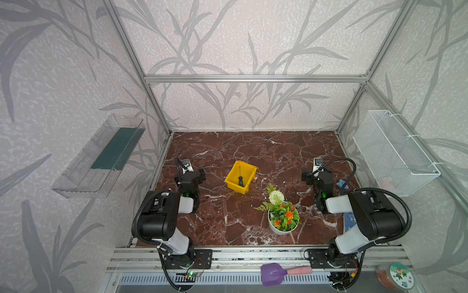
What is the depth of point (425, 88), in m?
0.69
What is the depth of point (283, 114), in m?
1.19
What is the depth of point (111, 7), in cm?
71.5
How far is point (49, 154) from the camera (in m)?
0.52
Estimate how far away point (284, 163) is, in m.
1.07
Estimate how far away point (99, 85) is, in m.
0.70
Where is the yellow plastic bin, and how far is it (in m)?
(238, 181), 0.982 m
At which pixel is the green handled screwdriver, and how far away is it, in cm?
(241, 182), 96.0 cm
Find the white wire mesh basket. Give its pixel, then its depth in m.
(407, 172), 0.617 m
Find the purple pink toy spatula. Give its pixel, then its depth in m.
(272, 274), 0.706 m
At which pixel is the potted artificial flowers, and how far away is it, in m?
(284, 216), 0.682 m
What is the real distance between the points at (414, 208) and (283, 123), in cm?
78.6
